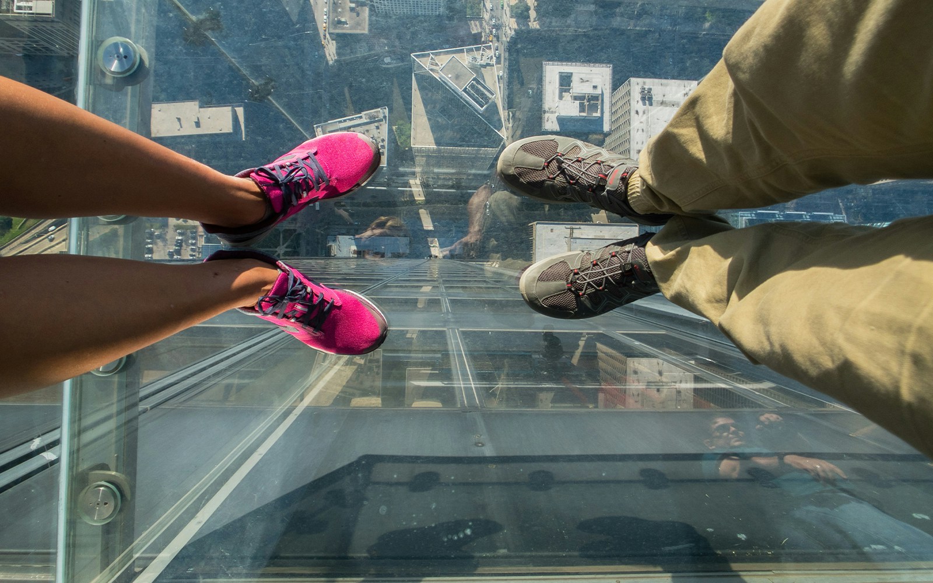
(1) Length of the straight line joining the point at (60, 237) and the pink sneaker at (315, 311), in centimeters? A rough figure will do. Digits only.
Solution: 33
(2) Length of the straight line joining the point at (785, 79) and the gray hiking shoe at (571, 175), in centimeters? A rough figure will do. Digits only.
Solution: 36
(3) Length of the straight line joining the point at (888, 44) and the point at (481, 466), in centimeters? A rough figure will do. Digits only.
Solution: 58
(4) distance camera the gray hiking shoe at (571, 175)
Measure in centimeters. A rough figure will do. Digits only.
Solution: 77
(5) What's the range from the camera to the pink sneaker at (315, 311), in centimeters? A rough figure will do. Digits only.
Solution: 68
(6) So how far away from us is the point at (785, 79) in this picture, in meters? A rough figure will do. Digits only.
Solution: 0.43
